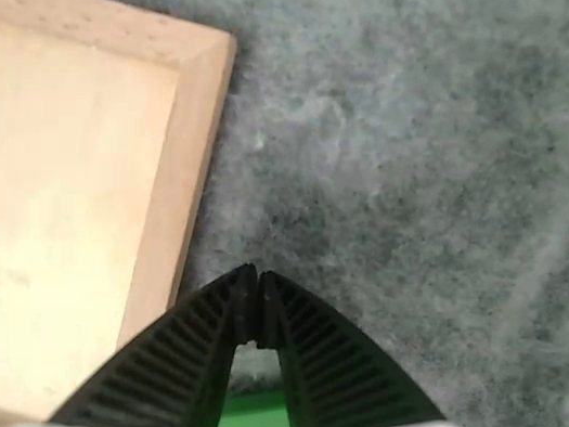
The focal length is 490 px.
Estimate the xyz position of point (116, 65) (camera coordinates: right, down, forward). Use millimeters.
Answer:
(-40, -35, 116)

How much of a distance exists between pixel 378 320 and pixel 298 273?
2.4 centimetres

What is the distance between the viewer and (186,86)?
0.111 metres

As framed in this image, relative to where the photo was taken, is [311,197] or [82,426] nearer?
[82,426]

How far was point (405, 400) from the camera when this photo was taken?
0.081m

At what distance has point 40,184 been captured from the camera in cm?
12.2

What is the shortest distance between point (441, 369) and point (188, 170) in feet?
0.264

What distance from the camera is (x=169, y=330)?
0.321 ft

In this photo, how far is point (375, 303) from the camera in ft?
0.403

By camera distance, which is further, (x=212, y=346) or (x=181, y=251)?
(x=181, y=251)

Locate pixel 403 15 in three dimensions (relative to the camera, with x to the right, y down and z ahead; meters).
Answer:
(0.027, -0.045, 0.111)

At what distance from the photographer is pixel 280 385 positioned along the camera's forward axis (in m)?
0.127

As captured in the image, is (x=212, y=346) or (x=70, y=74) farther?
(x=70, y=74)

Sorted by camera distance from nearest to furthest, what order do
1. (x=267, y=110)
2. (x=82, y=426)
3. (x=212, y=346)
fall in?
(x=82, y=426) < (x=212, y=346) < (x=267, y=110)

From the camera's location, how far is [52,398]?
0.130m

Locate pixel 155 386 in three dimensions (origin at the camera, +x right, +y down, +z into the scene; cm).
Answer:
(-2.2, 2.9, 8.5)

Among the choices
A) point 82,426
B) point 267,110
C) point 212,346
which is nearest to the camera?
point 82,426

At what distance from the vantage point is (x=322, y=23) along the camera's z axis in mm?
113

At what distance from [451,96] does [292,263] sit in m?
0.055

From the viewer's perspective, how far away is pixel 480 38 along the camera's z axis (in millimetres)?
110

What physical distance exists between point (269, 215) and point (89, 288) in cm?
4.9
